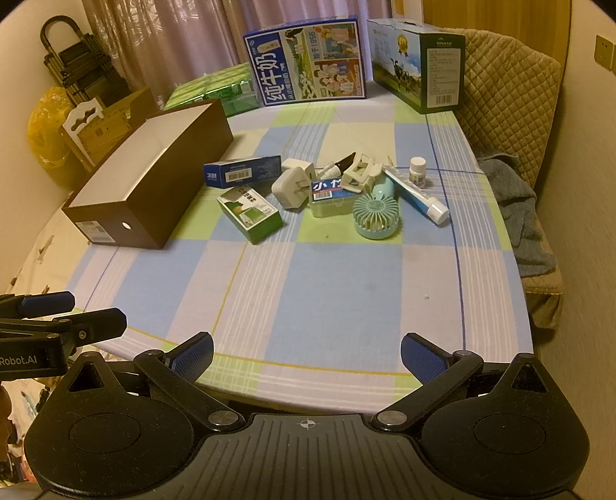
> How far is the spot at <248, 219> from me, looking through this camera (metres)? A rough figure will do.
0.41 metres
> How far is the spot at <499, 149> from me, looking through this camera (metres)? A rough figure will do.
0.72 metres
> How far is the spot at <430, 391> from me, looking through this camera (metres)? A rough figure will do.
0.07 metres
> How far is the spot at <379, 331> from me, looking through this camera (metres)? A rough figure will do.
0.31 metres
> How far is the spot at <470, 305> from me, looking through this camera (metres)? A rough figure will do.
0.30 metres
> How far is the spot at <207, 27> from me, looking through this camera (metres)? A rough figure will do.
1.19 metres
